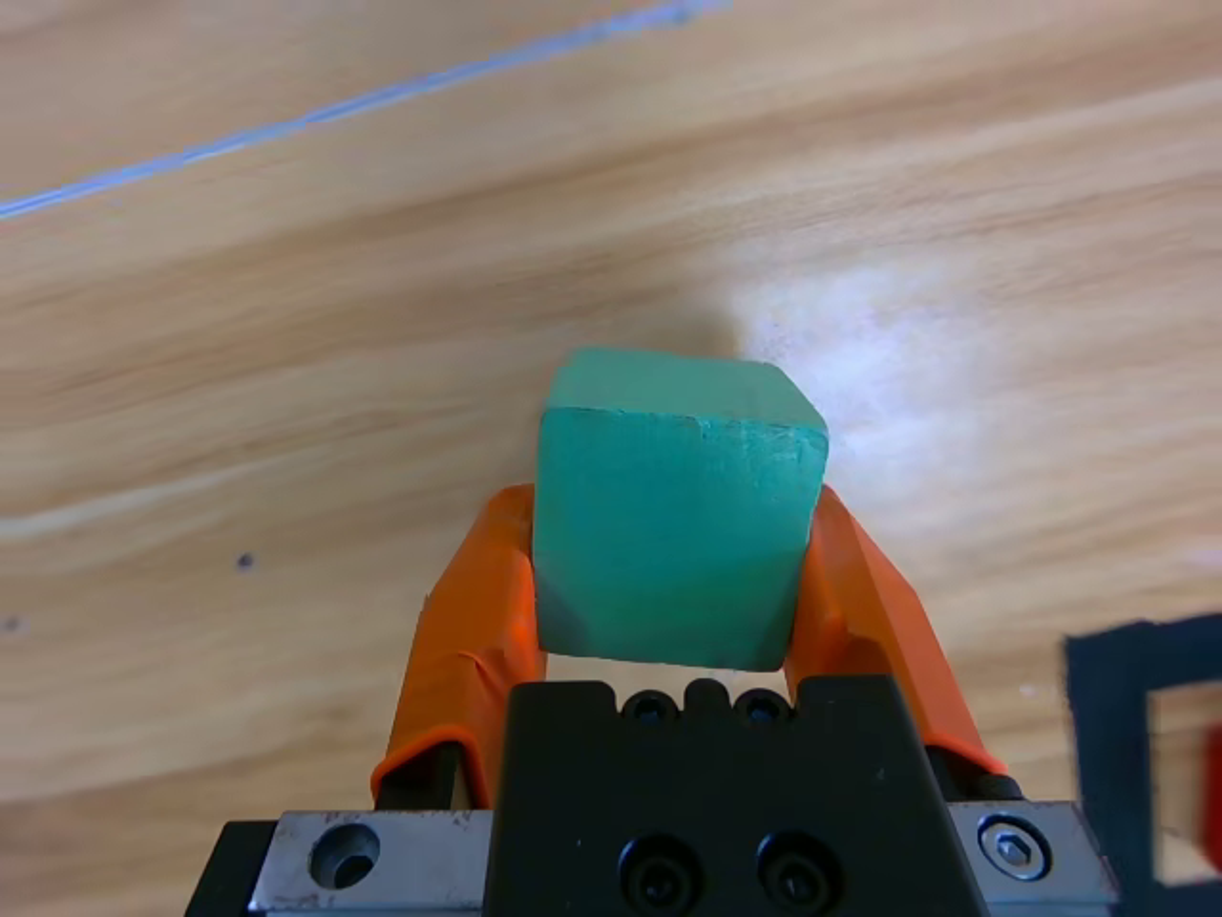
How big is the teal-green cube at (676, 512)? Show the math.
Physical size ≈ 5.0 cm
Opposite edges: (664, 661), (690, 358)
Size in pixels = √((690 − 664)² + (661 − 358)²) = 304 px
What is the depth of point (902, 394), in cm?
16.4
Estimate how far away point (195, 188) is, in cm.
15.6
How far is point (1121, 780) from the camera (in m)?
0.192
